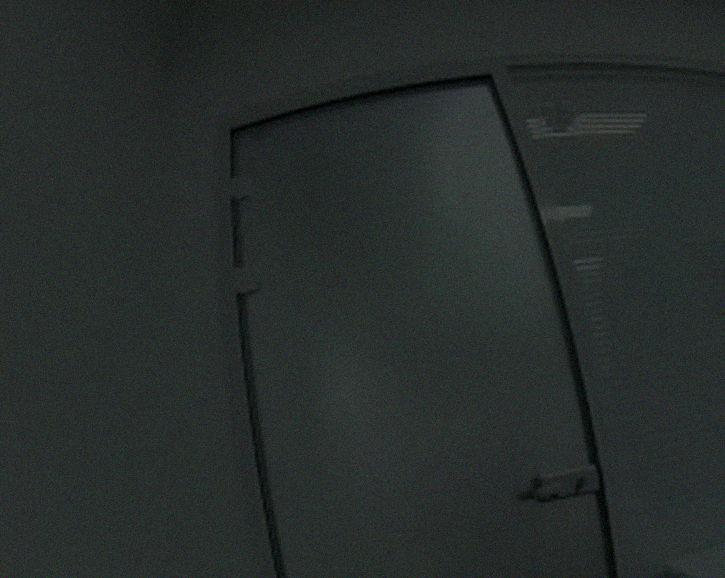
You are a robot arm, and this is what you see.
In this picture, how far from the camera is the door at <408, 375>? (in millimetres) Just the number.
995
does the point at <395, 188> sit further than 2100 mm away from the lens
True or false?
false
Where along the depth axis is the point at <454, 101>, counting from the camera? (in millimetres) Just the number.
1321
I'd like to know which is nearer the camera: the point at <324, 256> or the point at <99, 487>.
point at <99, 487>
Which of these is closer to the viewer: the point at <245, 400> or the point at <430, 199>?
point at <245, 400>
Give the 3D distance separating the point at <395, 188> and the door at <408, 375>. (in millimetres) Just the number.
545
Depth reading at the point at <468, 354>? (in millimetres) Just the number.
991
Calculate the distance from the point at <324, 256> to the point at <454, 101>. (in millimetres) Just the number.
656
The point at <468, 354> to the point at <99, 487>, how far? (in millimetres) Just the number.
912
